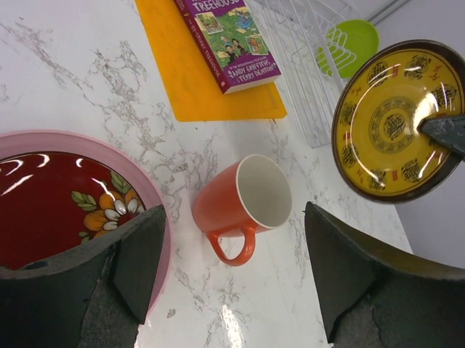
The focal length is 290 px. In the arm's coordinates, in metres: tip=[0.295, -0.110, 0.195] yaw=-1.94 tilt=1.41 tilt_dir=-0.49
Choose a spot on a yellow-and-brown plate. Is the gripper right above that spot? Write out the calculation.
Yellow-and-brown plate: pixel (410, 83)
Going straight down, the gripper lands at: (122, 265)
Offset right in the picture ≈ 0.162 m
Offset up in the picture ≈ 0.146 m
Picture right, in the arm's axes = (cos(yaw), sin(yaw)) = (cos(-1.94), sin(-1.94)) = (-0.361, -0.933)
Picture up, in the arm's axes = (-sin(yaw), cos(yaw)) = (0.933, -0.361)
Move = offset right × picture right + offset up × picture up = 0.162 × (-0.361, -0.933) + 0.146 × (0.933, -0.361) = (0.078, -0.204) m
Goal = tip + move = (0.295, -0.110) + (0.078, -0.204) = (0.373, -0.314) m
Distance to move = √(0.078² + (-0.204)²) = 0.218 m
Lined up (within 0.02 m)? 0.218 ≥ 0.02, so no
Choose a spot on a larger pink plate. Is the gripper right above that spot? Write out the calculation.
Larger pink plate: pixel (22, 143)
Going straight down, the gripper lands at: (122, 265)
Offset right in the picture ≈ -0.110 m
Offset up in the picture ≈ 0.085 m
Picture right, in the arm's axes = (cos(yaw), sin(yaw)) = (cos(-1.94), sin(-1.94)) = (-0.361, -0.933)
Picture up, in the arm's axes = (-sin(yaw), cos(yaw)) = (0.933, -0.361)
Move = offset right × picture right + offset up × picture up = -0.110 × (-0.361, -0.933) + 0.085 × (0.933, -0.361) = (0.119, 0.072) m
Goal = tip + move = (0.295, -0.110) + (0.119, 0.072) = (0.414, -0.038) m
Distance to move = √(0.119² + 0.072²) = 0.139 m
Lined up (within 0.02 m)? 0.139 ≥ 0.02, so no
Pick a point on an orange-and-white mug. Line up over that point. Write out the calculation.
Orange-and-white mug: pixel (236, 203)
Going straight down, the gripper lands at: (122, 265)
Offset right in the picture ≈ 0.071 m
Offset up in the picture ≈ 0.053 m
Picture right, in the arm's axes = (cos(yaw), sin(yaw)) = (cos(-1.94), sin(-1.94)) = (-0.361, -0.933)
Picture up, in the arm's axes = (-sin(yaw), cos(yaw)) = (0.933, -0.361)
Move = offset right × picture right + offset up × picture up = 0.071 × (-0.361, -0.933) + 0.053 × (0.933, -0.361) = (0.024, -0.085) m
Goal = tip + move = (0.295, -0.110) + (0.024, -0.085) = (0.319, -0.195) m
Distance to move = √(0.024² + (-0.085)²) = 0.088 m
Lined up already (within 0.02 m)? 0.088 ≥ 0.02, so no
